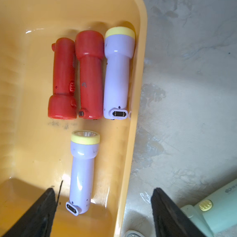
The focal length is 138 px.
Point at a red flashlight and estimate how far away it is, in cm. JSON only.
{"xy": [62, 79], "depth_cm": 21.8}
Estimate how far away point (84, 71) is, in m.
0.21
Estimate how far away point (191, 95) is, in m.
0.21
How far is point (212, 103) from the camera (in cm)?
21.0
